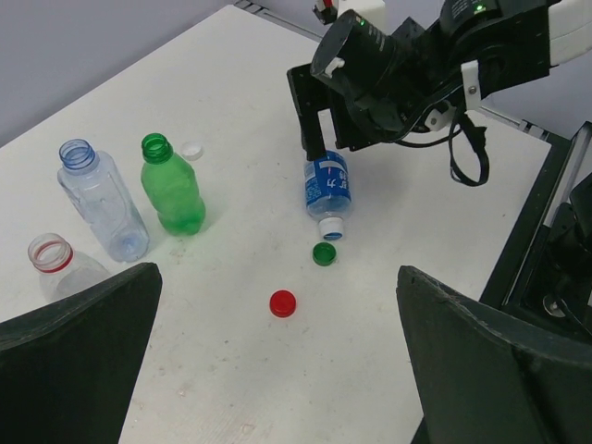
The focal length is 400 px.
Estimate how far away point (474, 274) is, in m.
0.53
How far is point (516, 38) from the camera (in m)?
0.27
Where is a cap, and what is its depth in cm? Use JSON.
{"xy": [283, 300], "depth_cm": 48.6}
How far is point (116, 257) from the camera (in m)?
0.50
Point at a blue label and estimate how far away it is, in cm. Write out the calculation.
Position in the image: (326, 170)
Opposite edges: (305, 179), (346, 174)
Apparent size = √((346 − 305)² + (179 − 174)²) = 41 px
Physical size ≈ 5.6 cm
Depth = focal length × physical size ÷ apparent size = 400 × 5.6 ÷ 41 = 54.6 cm
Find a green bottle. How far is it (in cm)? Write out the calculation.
Position in the image: (169, 182)
Opposite edges: (147, 195), (194, 173)
Apparent size = √((194 − 147)² + (195 − 173)²) = 52 px
Physical size ≈ 6.1 cm
Depth = focal length × physical size ÷ apparent size = 400 × 6.1 ÷ 52 = 46.9 cm
